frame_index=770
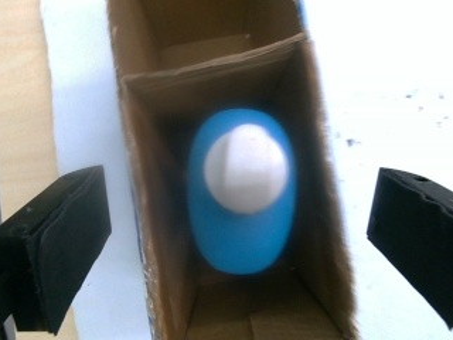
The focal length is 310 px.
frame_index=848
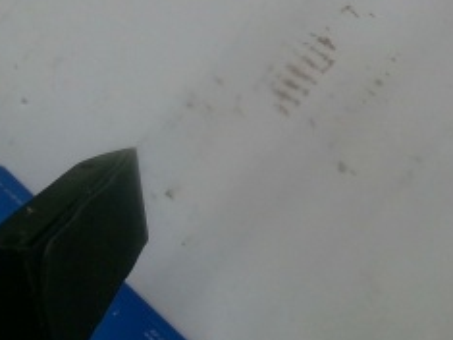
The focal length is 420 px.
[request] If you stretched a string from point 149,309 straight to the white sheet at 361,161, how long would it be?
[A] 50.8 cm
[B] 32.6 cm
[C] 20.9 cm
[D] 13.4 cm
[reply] C
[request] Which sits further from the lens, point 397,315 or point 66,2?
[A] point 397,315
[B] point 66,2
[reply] B
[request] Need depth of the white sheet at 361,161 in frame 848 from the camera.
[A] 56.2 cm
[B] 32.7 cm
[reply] B
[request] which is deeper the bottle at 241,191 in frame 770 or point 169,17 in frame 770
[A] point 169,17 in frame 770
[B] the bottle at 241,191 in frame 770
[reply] A
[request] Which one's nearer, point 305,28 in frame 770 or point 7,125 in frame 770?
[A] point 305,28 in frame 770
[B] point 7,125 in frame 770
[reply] A
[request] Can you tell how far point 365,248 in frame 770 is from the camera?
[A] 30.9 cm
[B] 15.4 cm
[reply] A
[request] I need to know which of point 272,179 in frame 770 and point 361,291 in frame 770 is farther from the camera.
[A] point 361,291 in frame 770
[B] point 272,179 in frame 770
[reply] A
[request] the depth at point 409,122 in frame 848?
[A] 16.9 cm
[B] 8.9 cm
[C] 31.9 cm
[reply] C
